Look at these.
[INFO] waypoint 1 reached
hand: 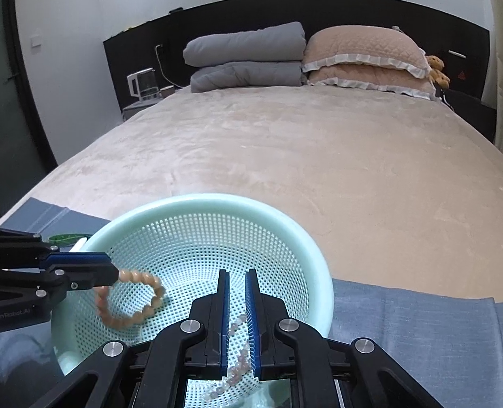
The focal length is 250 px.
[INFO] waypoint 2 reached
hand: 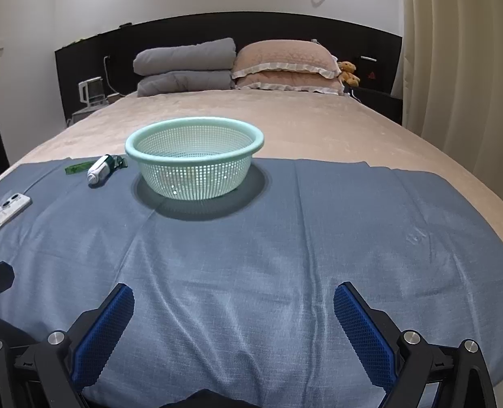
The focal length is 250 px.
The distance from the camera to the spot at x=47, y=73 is 1.407 metres.
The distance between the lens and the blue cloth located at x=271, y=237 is 0.284 metres.
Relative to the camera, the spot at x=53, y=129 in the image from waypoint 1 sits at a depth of 1.312 metres.
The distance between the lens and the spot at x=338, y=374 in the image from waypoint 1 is 0.063 metres.
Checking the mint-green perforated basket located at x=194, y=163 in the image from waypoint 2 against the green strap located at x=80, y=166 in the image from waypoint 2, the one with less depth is the mint-green perforated basket.
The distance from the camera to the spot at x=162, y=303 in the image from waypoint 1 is 0.220 metres.
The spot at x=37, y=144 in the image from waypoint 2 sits 1.457 metres from the camera.
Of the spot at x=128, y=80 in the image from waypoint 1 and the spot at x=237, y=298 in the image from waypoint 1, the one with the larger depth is the spot at x=128, y=80 in the image from waypoint 1.
